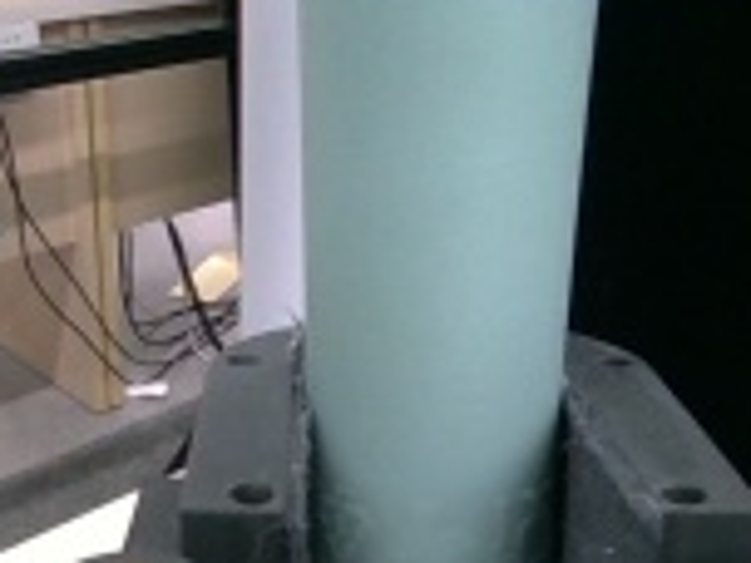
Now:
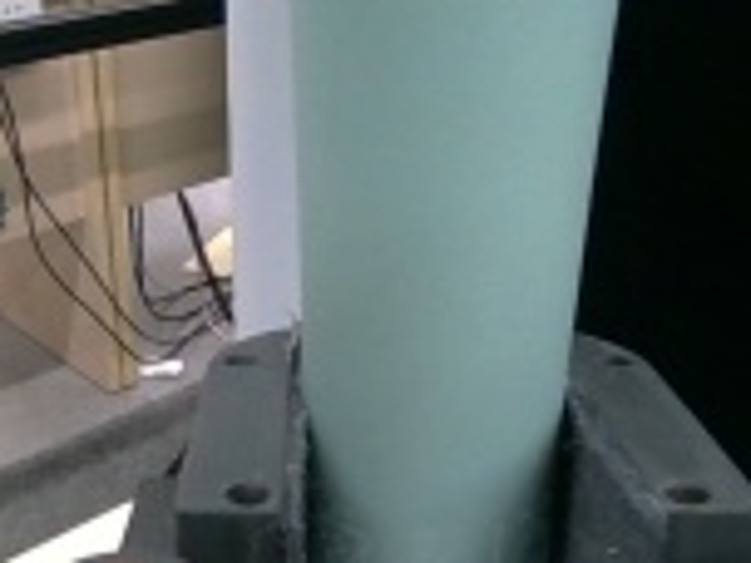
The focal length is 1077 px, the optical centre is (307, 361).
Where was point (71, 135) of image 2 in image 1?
[64, 161]
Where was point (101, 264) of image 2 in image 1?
[91, 287]
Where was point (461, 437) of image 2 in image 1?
moved
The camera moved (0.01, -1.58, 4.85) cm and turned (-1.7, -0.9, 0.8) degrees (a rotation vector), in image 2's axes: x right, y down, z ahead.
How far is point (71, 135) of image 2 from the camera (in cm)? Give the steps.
Same point in image 1: (64, 161)
Lens distortion: small
With the camera's turn undone = (64, 161) rotated by (1.7, 0.9, -0.8) degrees = (77, 132)
Parallax in x = 77 - 71 = 6 px, too small to triangulate
Depth by eye ≈ 158.0 cm
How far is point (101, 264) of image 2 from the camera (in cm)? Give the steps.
Same point in image 1: (91, 287)
Lens distortion: small
With the camera's turn undone = (91, 287) rotated by (1.7, 0.9, -0.8) degrees = (107, 258)
Parallax in x = 107 - 101 = 6 px, too small to triangulate
Depth by eye ≈ 171.2 cm
